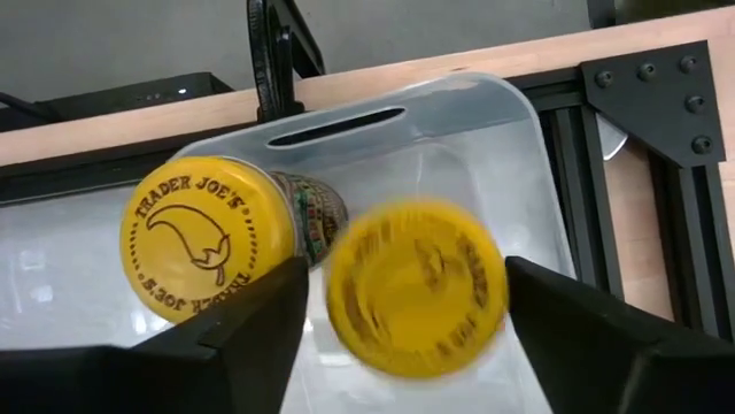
**Question:** What's the depth of the yellow-lidded jar seen at <417, 283> in this frame? I need it in mm. Use a full sentence.
**Answer:** The distance between the lens and the yellow-lidded jar seen at <417, 283> is 97 millimetres.

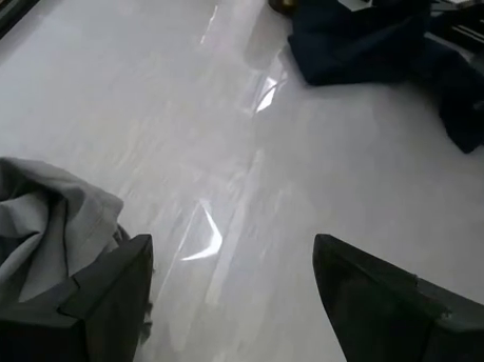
**Question:** What's the depth of the grey cloth seen at <26, 226> in this frame? I need it in mm. Use a full sentence.
**Answer:** The distance between the lens and the grey cloth seen at <26, 226> is 212 millimetres.

